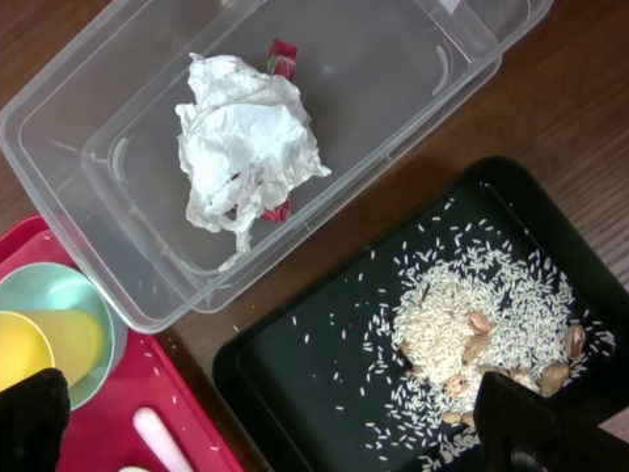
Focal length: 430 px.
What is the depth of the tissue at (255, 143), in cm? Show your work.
Physical size ≈ 10.0 cm
Opposite edges: (184, 171), (309, 123)
Size in the image = √((309 - 184)² + (171 - 123)²) = 134 px
Distance = focal length · physical size / size in the image = 430 · 10.0 / 134 = 32.1 cm
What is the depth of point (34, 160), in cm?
29.2
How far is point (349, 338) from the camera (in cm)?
34.3
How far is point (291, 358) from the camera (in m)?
0.350
